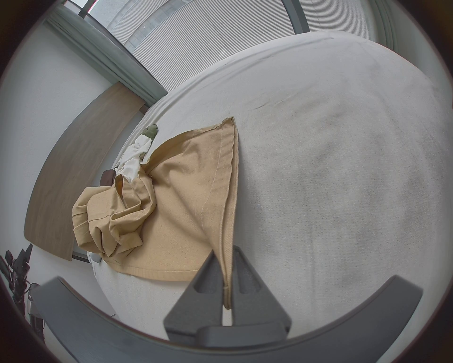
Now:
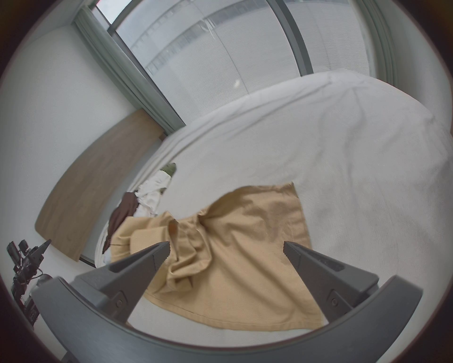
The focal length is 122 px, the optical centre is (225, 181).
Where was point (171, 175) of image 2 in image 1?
[152, 138]
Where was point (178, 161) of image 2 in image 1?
[161, 122]
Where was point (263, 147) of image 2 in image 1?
[268, 81]
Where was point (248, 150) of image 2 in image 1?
[247, 87]
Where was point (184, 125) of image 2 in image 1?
[167, 93]
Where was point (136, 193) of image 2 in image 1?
[116, 169]
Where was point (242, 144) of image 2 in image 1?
[238, 84]
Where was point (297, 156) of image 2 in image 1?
[316, 84]
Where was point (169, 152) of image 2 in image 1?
[151, 117]
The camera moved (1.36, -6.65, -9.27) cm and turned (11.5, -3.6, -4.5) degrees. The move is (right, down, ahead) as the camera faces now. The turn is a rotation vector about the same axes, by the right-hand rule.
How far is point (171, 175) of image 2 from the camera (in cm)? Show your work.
In image 1: (152, 138)
Lens distortion: too large to triangulate
Depth by eye ~ 53.0 cm
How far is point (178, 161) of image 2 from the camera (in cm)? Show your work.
In image 1: (161, 122)
Lens distortion: too large to triangulate
Depth by eye ~ 59.8 cm
